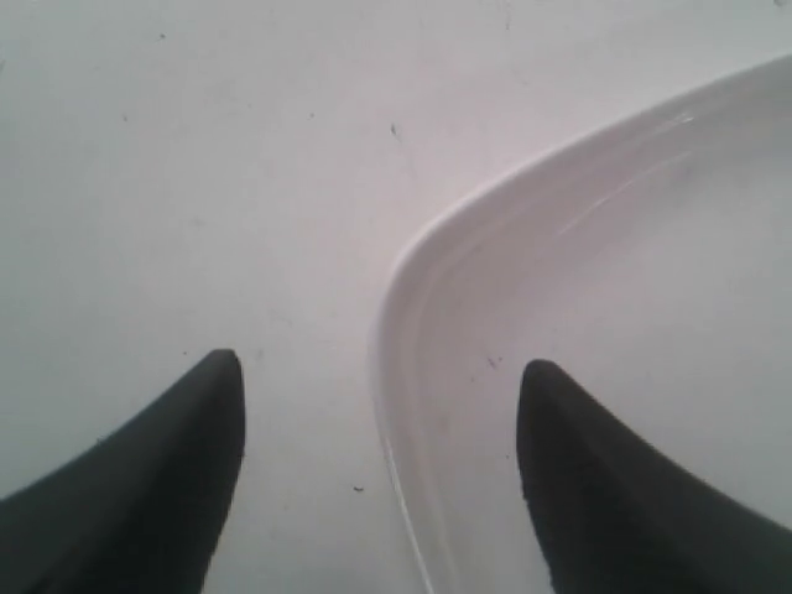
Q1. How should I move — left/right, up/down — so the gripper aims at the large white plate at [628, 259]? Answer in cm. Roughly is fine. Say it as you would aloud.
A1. Eight centimetres right, one centimetre up.

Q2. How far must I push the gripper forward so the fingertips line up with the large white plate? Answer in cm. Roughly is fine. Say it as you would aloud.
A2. Eight centimetres.

